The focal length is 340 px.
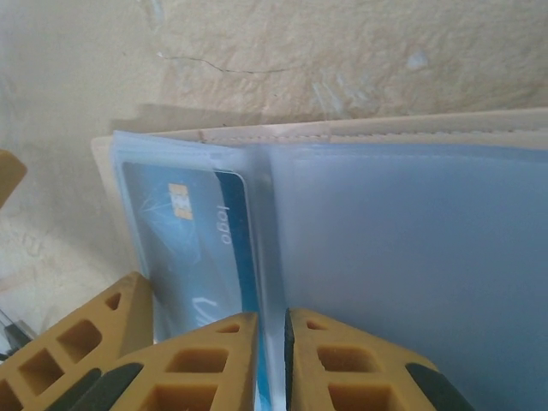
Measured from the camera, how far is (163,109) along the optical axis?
0.114 metres

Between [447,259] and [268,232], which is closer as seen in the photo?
[447,259]

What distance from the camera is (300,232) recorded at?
86mm

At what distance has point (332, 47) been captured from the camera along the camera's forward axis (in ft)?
0.239

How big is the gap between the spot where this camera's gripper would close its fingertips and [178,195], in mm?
47

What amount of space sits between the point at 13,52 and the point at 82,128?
0.235 ft

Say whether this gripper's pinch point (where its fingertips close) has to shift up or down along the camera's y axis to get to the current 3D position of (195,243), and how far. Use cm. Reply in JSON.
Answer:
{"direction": "up", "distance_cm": 2.2}

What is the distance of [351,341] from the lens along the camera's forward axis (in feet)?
0.238

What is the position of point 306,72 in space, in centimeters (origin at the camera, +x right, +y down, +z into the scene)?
(0.8, -3.0, 7.8)

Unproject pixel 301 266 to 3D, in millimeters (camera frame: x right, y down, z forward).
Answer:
(8, 17, 89)

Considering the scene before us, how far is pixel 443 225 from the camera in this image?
0.064 m

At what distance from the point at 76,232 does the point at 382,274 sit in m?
0.186

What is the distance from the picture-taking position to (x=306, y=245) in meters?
0.085

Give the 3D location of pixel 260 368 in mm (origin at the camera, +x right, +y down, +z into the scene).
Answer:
(-4, 52, 107)

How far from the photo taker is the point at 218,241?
0.098 meters

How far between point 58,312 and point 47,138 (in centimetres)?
16.5

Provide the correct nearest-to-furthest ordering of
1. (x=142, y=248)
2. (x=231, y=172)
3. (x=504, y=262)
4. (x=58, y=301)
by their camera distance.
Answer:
(x=504, y=262) < (x=231, y=172) < (x=142, y=248) < (x=58, y=301)

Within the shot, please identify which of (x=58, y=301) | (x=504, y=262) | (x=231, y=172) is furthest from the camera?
(x=58, y=301)

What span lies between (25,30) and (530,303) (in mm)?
220

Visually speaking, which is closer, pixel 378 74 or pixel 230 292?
pixel 378 74

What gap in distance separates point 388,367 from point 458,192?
0.035 m

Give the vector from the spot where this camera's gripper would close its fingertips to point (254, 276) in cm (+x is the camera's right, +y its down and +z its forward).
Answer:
(-0.6, -1.3, 0.3)

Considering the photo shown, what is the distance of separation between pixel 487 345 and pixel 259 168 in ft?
0.205

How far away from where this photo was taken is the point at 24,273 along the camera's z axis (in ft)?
1.012

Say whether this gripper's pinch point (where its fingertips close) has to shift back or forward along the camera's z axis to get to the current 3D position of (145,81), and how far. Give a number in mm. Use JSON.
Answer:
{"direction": "forward", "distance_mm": 22}

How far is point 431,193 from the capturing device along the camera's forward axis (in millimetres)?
64

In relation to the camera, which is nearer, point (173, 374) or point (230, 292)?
point (173, 374)
